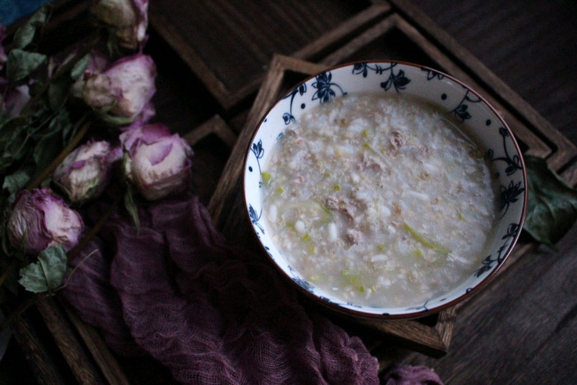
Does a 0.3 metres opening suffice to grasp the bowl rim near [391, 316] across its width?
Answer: yes
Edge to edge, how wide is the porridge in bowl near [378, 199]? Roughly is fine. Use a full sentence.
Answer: The span of the porridge in bowl near [378, 199] from edge to edge is 0.13 metres.
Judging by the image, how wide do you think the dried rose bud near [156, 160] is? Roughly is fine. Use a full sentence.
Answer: The dried rose bud near [156, 160] measures 0.04 metres across.
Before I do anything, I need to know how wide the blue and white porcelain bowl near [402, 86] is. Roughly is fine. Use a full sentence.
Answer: Side to side, the width of the blue and white porcelain bowl near [402, 86] is about 0.15 metres.
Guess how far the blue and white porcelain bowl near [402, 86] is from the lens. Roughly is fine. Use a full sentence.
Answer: Looking through the camera, the blue and white porcelain bowl near [402, 86] is about 0.46 metres away.
